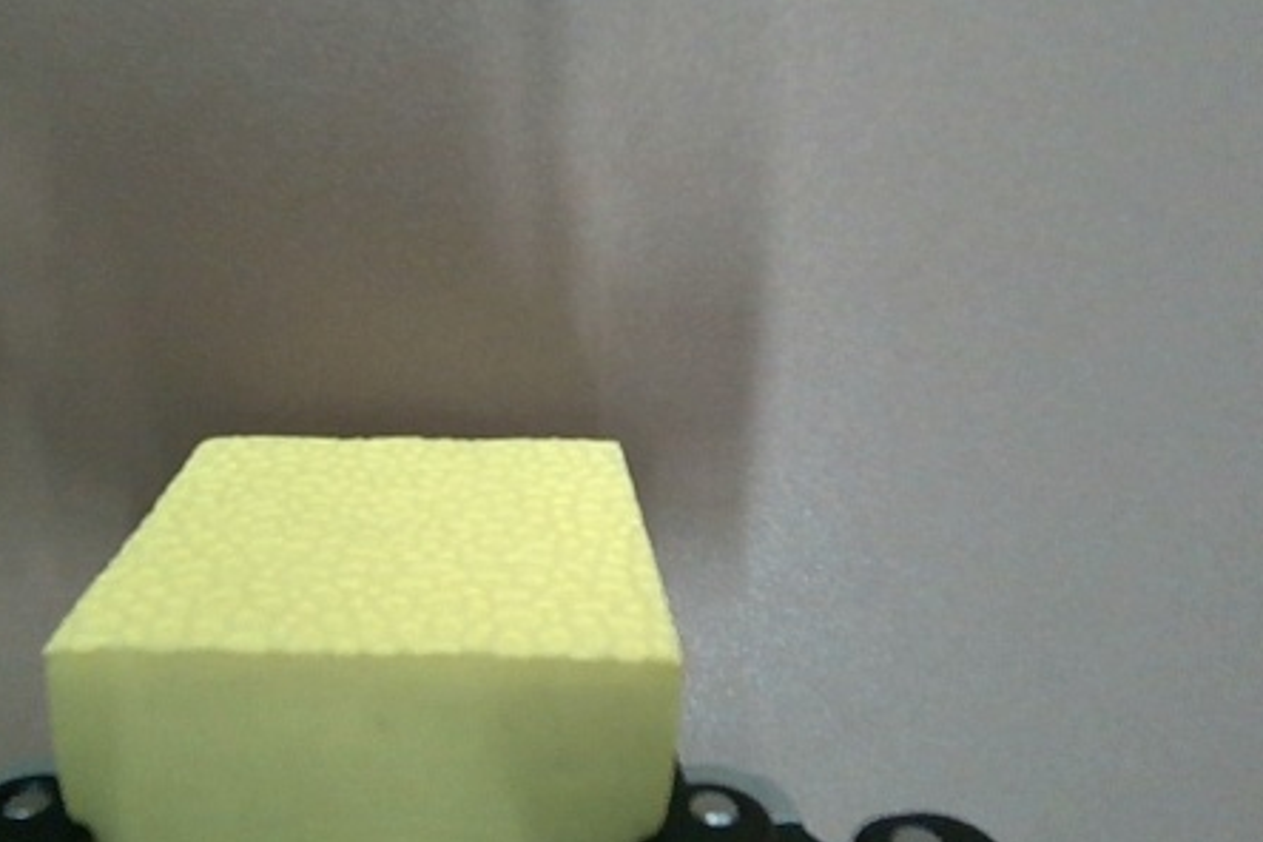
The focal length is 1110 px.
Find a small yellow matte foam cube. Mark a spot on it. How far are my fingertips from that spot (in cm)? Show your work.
Where the fingertips would meet: pixel (403, 742), depth ≈ 16.4 cm
Small yellow matte foam cube: pixel (365, 684), depth ≈ 10.1 cm
Ahead = object depth - fingertip depth = 10.1 - 16.4 = -6.3 cm
Right of the fingertips ≈ 0.1 cm
Down from the fingertips ≈ -2.9 cm
Total distance = √(ahead² + right² + down²) = √((-6.3)² + 0.1² + (-2.9)²) = 6.9 cm
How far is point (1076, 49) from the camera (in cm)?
15.2
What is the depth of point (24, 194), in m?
0.161
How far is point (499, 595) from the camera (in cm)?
11.1
